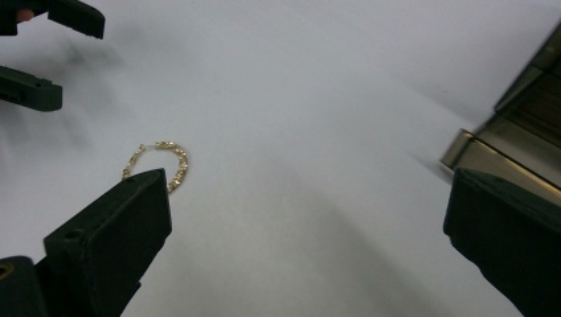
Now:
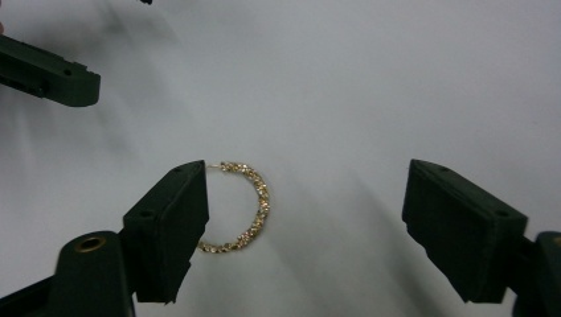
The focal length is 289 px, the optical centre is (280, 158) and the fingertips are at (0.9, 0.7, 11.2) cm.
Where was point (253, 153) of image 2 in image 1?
[179, 136]
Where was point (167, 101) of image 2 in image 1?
[116, 106]
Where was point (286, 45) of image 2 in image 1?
[206, 60]
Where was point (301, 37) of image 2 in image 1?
[217, 54]
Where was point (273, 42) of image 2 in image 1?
[197, 59]
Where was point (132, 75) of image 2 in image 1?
[90, 92]
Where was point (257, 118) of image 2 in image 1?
[183, 112]
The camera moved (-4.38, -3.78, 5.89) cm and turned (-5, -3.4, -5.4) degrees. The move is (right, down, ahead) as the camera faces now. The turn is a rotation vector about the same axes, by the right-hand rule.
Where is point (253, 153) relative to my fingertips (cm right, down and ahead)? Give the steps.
In image 1: (179, 136)
Lens distortion: small
Without the rotation = (179, 136) rotated by (5, 3.4, 5.4) degrees = (200, 102)
Disparity in x = 200 - 253 = -53 px
Pixels from centre = 200 - 280 = -80 px
Depth = (focal length * move right - pixels from centre * move ahead) / disparity = (289 * (-4.38) - (-80) * 5.89) / (-53) = (-1265.82 - (-471.2)) / (-53) = -794.62 / (-53) = 15.0 cm
Right of the camera = (x - centre x) * depth / focal length = (253 - 280) * 15.0 / 289 = -1.4 cm
Down from the camera = (y - centre y) * depth / focal length = (153 - 158) * 15.0 / 289 = -0.3 cm
Offset = (right, down, depth) - fingertips = (-1.4, -0.3, 15.0) - (0.9, 0.7, 11.2) = (-2.3, -1.0, 3.8) cm
Between the fingers? no
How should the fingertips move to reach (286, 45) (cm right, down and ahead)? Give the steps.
In image 1: (206, 60)
Lens distortion: small
Without the rotation = (206, 60) rotated by (5, 3.4, 5.4) degrees = (233, 26)
Disparity in x = 233 - 286 = -53 px
Pixels from centre = 233 - 280 = -47 px
Depth = (focal length * move right - pixels from centre * move ahead) / disparity = (289 * (-4.38) - (-47) * 5.89) / (-53) = (-1265.82 - (-276.83)) / (-53) = -988.99 / (-53) = 18.7 cm
Right of the camera = (x - centre x) * depth / focal length = (286 - 280) * 18.7 / 289 = 0.4 cm
Down from the camera = (y - centre y) * depth / focal length = (45 - 158) * 18.7 / 289 = -7.3 cm
Offset = (right, down, depth) - fingertips = (0.4, -7.3, 18.7) - (0.9, 0.7, 11.2) = (-0.5, -8.0, 7.5) cm
Between the fingers? no
